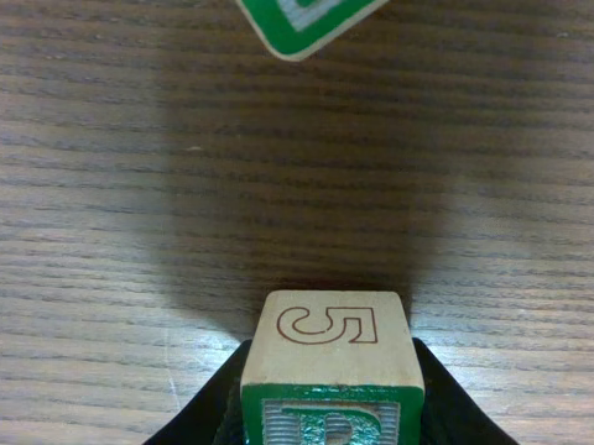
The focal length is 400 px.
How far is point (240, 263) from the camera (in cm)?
9.3
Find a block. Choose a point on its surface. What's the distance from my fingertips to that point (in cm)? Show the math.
Where the fingertips would meet: pixel (318, 364), depth ≈ 9.5 cm
Block: pixel (332, 375), depth ≈ 7.1 cm
Forward = object depth - fingertip depth = 7.1 - 9.5 = -2.4 cm
Right of the fingertips ≈ 0.3 cm
Down from the fingertips ≈ -0.7 cm
Distance = √(forward² + right² + down²) = √((-2.4)² + 0.3² + (-0.7)²) = 2.5 cm
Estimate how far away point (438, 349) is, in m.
0.104
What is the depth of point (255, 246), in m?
0.092
